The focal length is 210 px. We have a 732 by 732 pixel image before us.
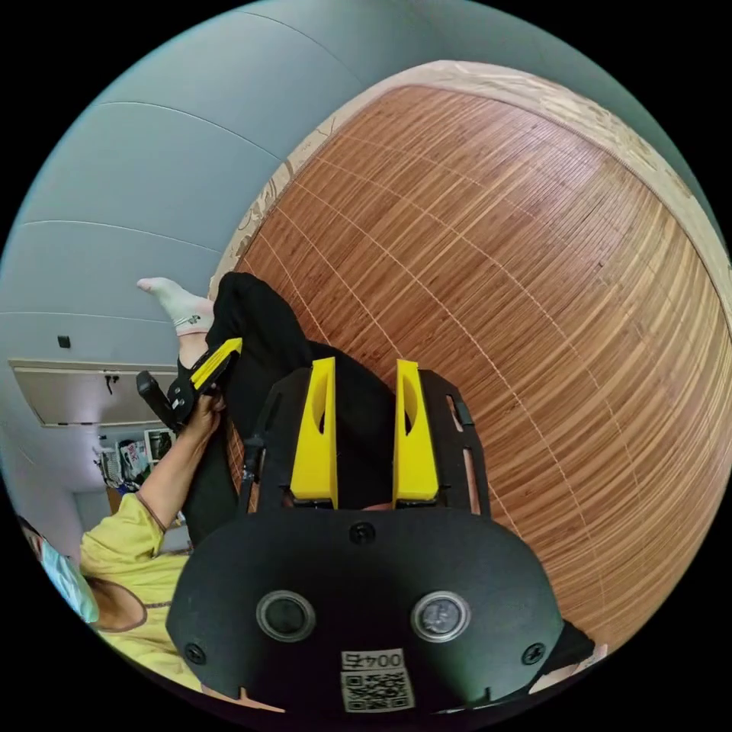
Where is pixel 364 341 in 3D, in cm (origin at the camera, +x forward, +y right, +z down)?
(19.7, 0.2, -2.5)

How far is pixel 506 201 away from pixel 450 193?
0.169ft

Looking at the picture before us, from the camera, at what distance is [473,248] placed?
0.14 meters

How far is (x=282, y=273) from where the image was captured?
0.888 ft

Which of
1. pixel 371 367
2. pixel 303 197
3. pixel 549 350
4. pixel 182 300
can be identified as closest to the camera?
pixel 549 350

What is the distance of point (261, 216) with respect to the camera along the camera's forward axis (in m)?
0.32

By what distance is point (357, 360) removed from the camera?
20.4 cm

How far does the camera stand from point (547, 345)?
0.11 meters

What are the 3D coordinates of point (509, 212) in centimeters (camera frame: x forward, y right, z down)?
(11.8, 11.7, -12.4)

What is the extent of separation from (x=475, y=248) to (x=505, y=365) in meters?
0.09

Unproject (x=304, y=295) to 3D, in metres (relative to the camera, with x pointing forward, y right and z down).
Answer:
(0.243, -0.071, -0.088)

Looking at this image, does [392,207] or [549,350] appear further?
[392,207]

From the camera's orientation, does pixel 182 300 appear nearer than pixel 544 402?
No

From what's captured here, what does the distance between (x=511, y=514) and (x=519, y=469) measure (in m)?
0.04

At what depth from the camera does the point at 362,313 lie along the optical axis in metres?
0.20

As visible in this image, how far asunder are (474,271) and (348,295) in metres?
0.12

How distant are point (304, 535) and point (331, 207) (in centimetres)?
30.5

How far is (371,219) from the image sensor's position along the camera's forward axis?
0.19 meters

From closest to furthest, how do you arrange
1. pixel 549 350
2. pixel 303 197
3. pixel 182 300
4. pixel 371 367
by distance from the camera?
pixel 549 350 → pixel 371 367 → pixel 303 197 → pixel 182 300

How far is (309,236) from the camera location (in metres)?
0.24

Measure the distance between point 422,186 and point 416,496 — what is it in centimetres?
24.2

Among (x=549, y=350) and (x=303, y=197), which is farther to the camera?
(x=303, y=197)

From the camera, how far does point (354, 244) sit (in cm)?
20.0
